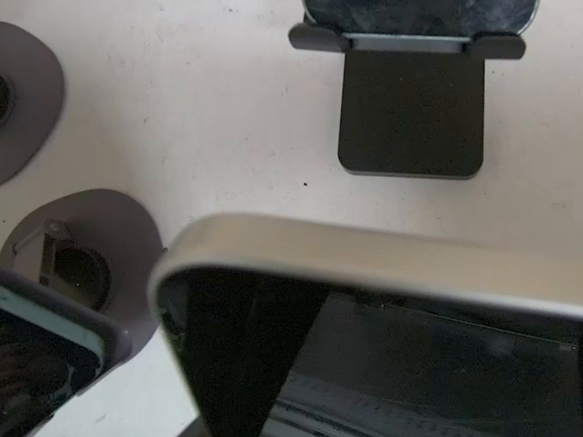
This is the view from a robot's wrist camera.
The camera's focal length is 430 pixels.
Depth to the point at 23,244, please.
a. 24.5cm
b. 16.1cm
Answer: a
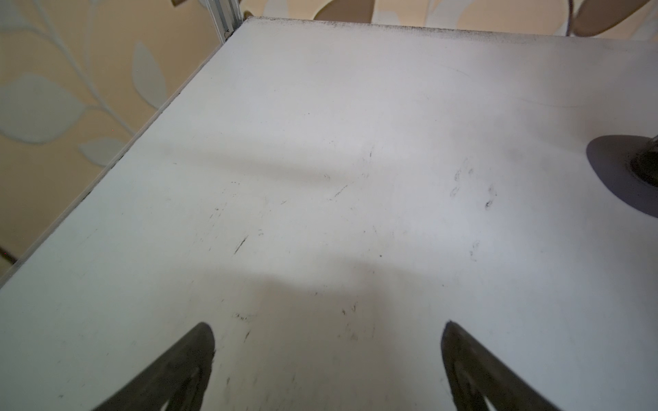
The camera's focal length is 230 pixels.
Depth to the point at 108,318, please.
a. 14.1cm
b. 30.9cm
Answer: a
